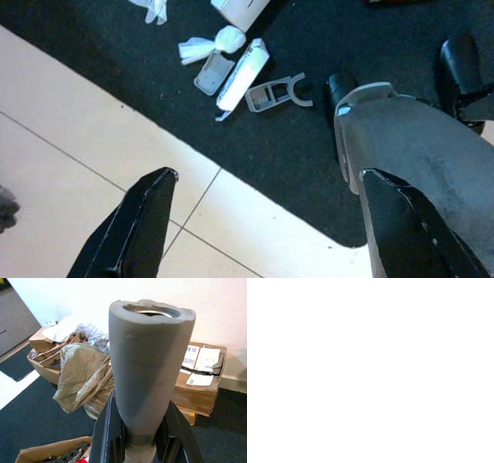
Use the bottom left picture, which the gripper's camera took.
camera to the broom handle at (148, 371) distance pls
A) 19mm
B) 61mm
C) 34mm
B
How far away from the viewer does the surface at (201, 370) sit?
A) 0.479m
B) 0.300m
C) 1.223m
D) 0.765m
D
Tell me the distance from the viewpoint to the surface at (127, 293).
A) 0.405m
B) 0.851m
B
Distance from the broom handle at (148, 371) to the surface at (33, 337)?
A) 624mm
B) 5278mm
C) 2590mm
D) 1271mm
D
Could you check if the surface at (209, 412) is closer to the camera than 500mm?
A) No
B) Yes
A
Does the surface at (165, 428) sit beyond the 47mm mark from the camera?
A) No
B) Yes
B
